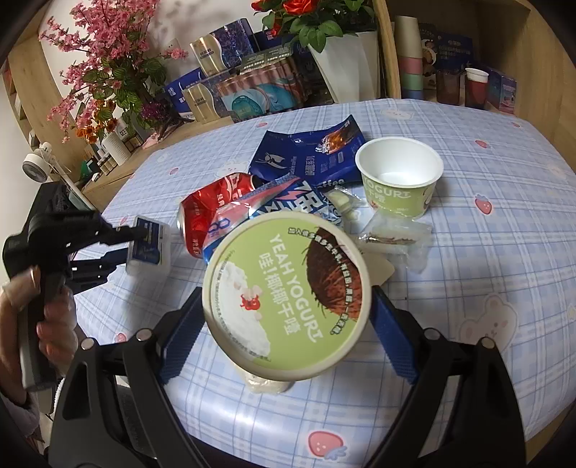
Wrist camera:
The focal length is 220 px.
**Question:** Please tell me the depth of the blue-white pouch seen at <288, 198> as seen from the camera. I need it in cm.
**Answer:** 19.7

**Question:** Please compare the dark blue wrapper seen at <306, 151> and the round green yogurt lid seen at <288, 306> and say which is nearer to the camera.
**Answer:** round green yogurt lid

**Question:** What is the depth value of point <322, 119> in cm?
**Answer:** 39.6

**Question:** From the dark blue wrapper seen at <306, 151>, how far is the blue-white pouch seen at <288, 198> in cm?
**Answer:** 13.3

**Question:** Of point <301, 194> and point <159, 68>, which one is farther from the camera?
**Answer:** point <159, 68>

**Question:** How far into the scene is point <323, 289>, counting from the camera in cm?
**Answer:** 9.5

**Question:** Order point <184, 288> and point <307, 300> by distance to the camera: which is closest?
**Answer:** point <307, 300>

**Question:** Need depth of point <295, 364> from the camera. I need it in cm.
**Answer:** 8.3

